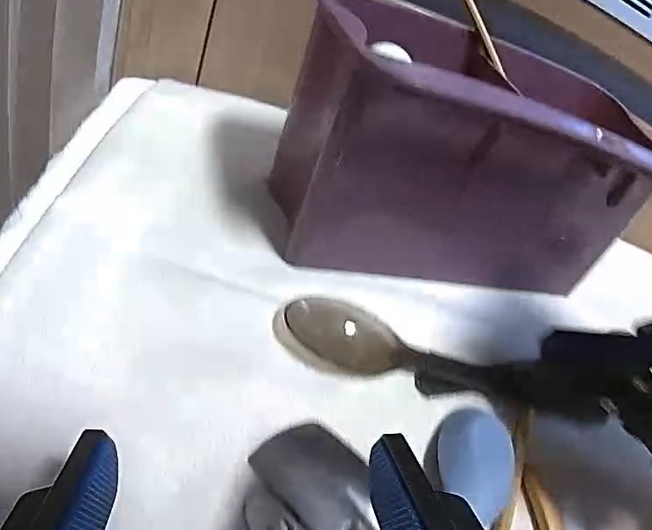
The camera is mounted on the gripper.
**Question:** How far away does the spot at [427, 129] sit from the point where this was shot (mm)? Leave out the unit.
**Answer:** 190

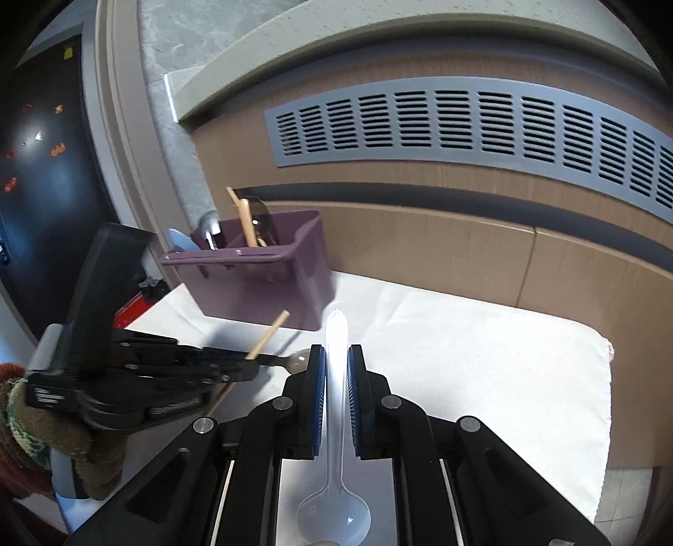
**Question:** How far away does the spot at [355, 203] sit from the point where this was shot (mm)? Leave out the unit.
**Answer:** 286

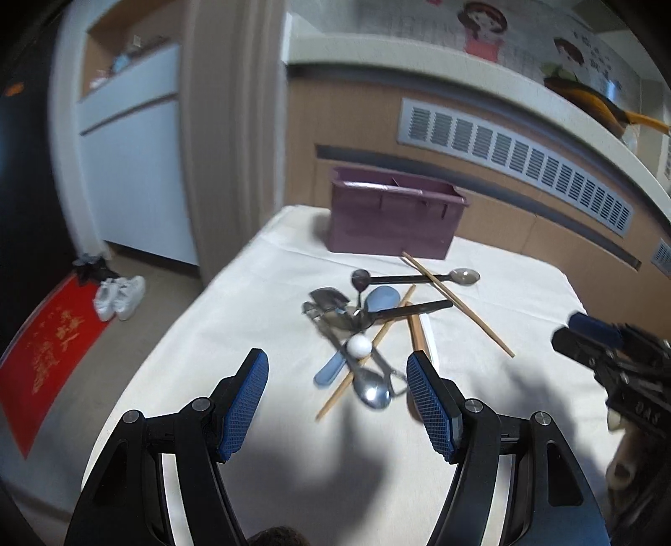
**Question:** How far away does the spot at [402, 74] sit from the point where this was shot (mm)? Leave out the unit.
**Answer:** 304

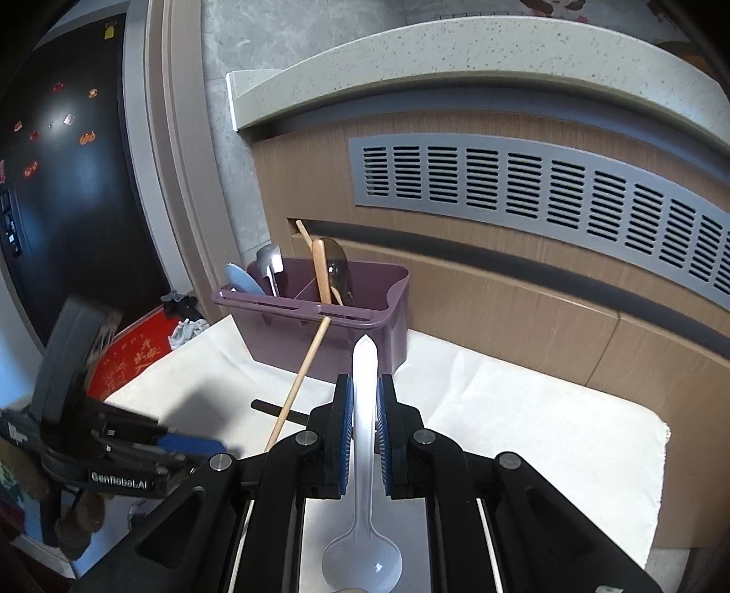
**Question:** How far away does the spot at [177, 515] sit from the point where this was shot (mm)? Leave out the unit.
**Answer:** 41

